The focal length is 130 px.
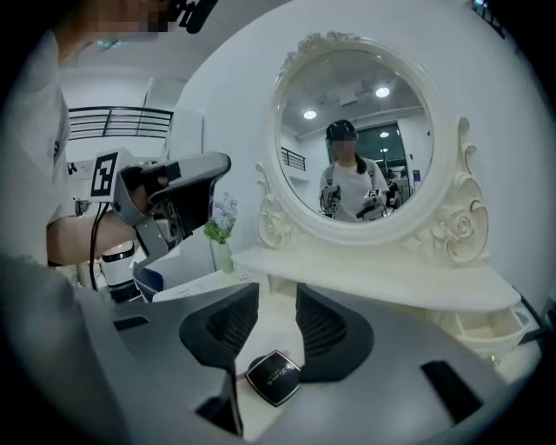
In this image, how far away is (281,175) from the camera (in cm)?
42.7

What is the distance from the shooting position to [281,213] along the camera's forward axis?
1.422 ft

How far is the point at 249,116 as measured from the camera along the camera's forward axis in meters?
0.50

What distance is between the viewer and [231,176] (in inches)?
25.32

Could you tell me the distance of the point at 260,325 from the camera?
0.24 m

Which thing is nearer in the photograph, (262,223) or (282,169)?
(282,169)

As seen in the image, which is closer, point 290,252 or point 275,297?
point 275,297

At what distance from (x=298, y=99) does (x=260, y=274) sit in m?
0.61

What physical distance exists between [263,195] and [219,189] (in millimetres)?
418

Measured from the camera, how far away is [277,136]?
1.428 ft

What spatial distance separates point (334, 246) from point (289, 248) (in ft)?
0.50

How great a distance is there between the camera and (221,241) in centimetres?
49.8

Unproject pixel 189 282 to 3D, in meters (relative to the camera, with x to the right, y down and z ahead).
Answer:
(-0.346, 0.245, 0.422)

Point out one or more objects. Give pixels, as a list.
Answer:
- compact (274, 377)
- small drawer (482, 326)

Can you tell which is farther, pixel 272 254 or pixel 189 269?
pixel 189 269

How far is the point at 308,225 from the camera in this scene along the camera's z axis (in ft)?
1.21

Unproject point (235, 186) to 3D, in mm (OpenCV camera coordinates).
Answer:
(-215, -165, 624)

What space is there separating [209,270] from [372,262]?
115.2 cm
